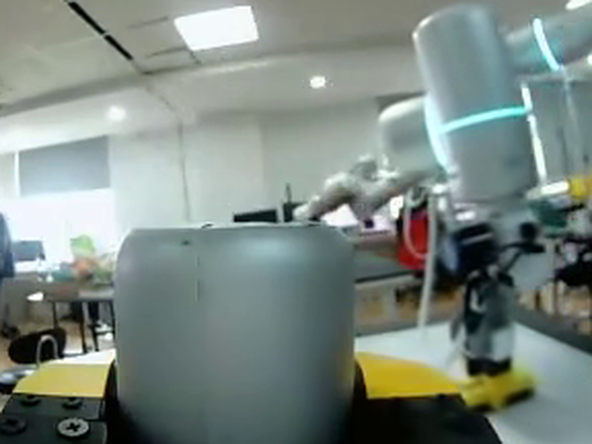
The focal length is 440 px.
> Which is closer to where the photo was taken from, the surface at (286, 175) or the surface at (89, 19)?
the surface at (89, 19)
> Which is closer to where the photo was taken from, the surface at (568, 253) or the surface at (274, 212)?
the surface at (568, 253)
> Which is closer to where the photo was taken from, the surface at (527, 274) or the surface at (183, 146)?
the surface at (527, 274)
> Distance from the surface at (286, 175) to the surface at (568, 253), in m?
3.14 meters
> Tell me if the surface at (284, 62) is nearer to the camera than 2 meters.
no
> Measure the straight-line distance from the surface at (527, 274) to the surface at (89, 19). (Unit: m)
3.28 meters
